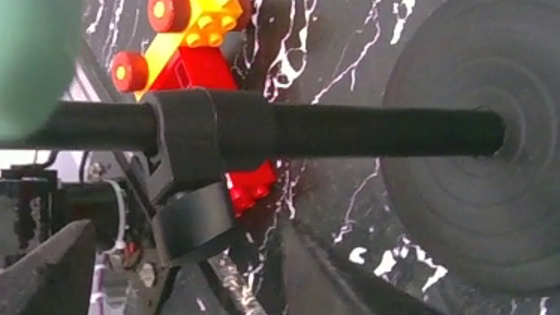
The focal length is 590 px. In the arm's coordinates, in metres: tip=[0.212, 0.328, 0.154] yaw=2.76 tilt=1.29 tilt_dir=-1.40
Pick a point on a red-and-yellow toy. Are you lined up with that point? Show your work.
Red-and-yellow toy: at (190, 20)
Where the gripper would land if lowered straight down: (486, 231)
Error right in the picture: about -0.162 m
Error up in the picture: about 0.118 m
Picture right, in the arm's axes = (cos(yaw), sin(yaw)) = (cos(2.76), sin(2.76)) = (-0.928, 0.372)
Picture up, in the arm's axes = (-sin(yaw), cos(yaw)) = (-0.372, -0.928)
Move = error right * picture right + error up * picture up = -0.162 * (-0.928, 0.372) + 0.118 * (-0.372, -0.928) = (0.106, -0.170) m
New position = tip + move = (0.212, 0.328) + (0.106, -0.170) = (0.318, 0.158) m
Length of the move = sqrt(0.106^2 + (-0.170)^2) = 0.200 m
Lined up (within 0.02 m)? 0.200 >= 0.02, so no
